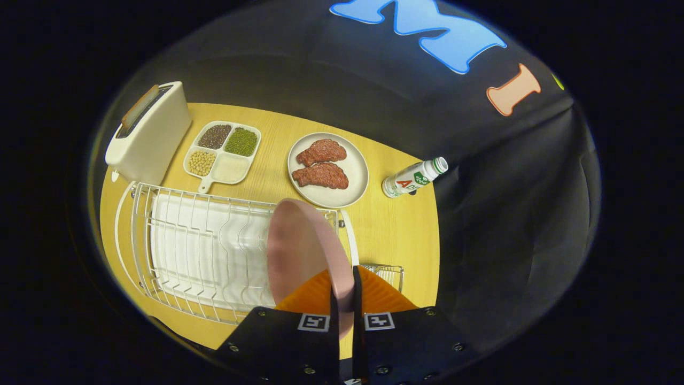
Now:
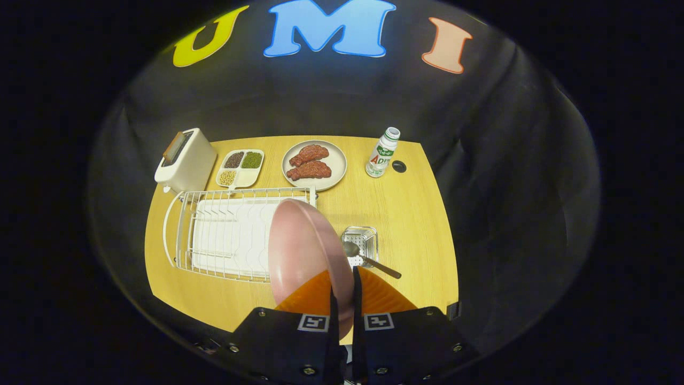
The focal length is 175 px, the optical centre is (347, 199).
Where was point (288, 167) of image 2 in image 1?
[295, 164]
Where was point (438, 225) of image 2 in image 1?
[433, 252]
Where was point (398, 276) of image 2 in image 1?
hidden
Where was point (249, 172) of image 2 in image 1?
[236, 161]
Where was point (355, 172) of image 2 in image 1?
[371, 187]
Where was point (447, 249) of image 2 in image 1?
[435, 275]
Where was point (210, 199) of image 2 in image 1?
[177, 196]
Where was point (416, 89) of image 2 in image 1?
[460, 115]
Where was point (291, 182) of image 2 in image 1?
[297, 188]
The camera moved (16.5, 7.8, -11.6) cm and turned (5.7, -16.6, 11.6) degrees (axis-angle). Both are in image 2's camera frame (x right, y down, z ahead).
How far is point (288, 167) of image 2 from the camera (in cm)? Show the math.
Same point in image 1: (295, 164)
Lens distortion: too large to triangulate
Estimated depth ≈ 51.8 cm
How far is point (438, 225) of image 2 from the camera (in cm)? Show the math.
Same point in image 1: (433, 252)
Lens distortion: too large to triangulate
Estimated depth ≈ 49.9 cm
